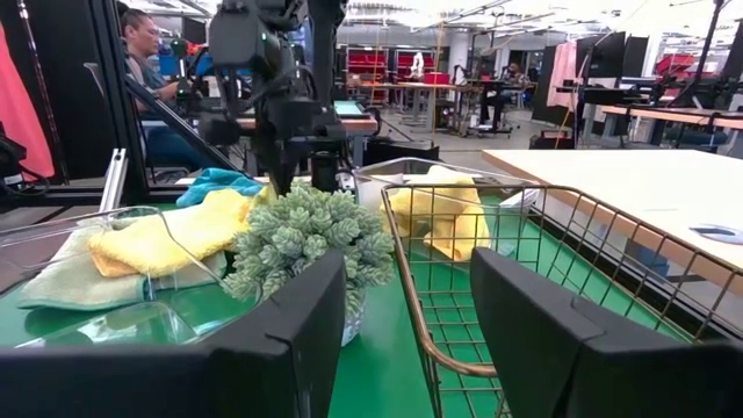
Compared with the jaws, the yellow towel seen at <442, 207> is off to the right.
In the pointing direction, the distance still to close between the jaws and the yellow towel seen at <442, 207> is 385 millimetres.
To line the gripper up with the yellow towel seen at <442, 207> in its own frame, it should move 85 millimetres to the right and 120 millimetres down.
